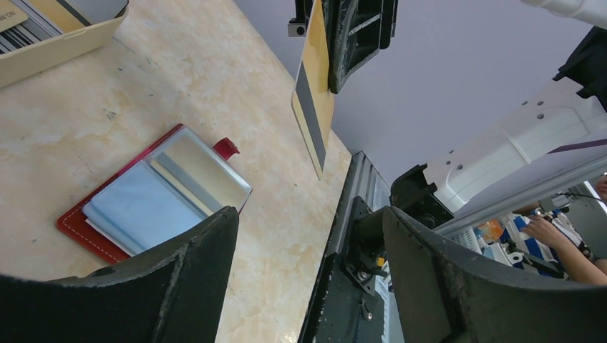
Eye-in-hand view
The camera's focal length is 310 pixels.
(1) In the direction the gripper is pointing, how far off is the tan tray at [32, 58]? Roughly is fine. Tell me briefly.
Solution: 0.10 meters or so.
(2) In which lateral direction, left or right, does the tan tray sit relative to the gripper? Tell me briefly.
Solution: Left, that's it.
